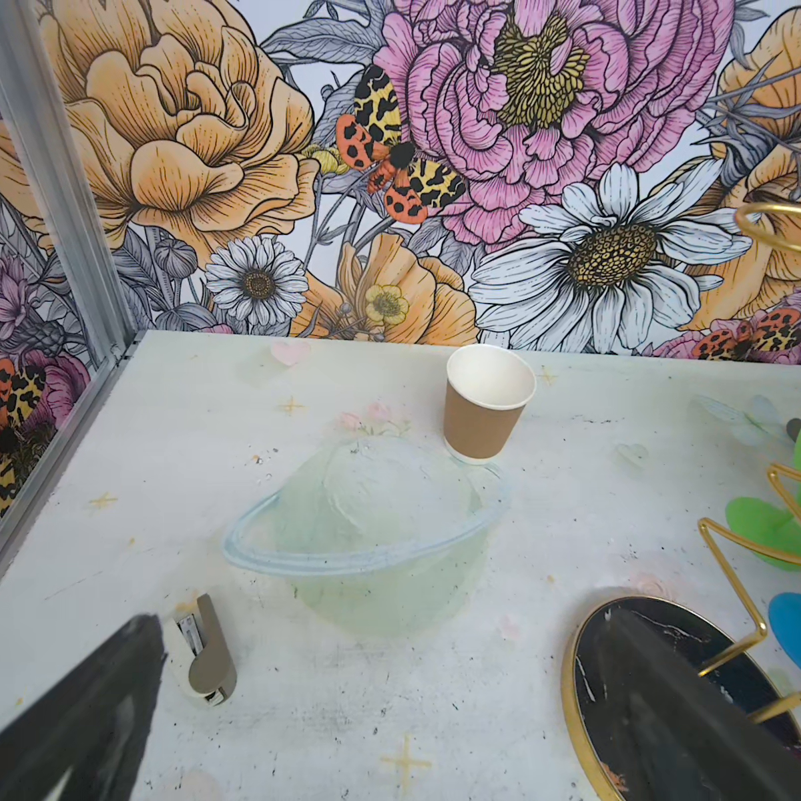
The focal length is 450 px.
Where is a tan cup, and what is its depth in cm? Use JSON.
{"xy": [490, 376], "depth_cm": 45.6}
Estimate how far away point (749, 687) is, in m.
0.322
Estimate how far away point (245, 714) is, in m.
0.303
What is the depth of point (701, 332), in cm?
64.3
